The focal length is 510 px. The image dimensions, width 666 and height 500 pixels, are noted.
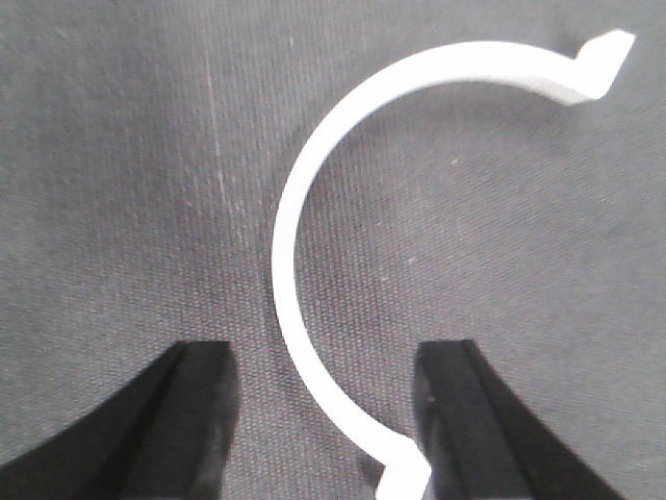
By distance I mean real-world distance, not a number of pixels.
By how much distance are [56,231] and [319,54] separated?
0.12m

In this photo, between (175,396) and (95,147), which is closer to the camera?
(175,396)

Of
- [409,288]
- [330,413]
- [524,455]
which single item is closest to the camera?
[524,455]

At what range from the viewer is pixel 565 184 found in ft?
0.69

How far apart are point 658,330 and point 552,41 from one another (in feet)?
0.41

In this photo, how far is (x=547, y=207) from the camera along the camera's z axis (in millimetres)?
208

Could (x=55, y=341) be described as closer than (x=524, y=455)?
No

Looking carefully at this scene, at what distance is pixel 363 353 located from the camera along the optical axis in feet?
0.66

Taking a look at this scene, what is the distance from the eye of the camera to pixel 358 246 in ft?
0.67

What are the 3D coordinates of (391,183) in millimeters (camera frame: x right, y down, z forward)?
(29, -18, 205)

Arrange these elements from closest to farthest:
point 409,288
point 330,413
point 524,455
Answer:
point 524,455, point 330,413, point 409,288

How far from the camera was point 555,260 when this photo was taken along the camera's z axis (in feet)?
0.68

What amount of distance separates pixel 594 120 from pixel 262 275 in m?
0.15

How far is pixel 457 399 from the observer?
3.38 inches

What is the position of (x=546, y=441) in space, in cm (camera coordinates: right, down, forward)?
(3.3, 3.1, 7.5)

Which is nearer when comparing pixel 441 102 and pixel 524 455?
pixel 524 455

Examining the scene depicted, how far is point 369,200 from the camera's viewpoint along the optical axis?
0.20 meters

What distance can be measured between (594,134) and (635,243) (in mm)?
47

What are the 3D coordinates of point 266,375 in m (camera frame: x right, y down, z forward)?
(-0.021, 0.057, 0.201)

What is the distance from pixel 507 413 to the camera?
81 millimetres

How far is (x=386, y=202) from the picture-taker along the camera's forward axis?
0.671 ft

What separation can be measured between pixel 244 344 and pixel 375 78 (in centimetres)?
11.3

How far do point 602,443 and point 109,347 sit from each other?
197mm
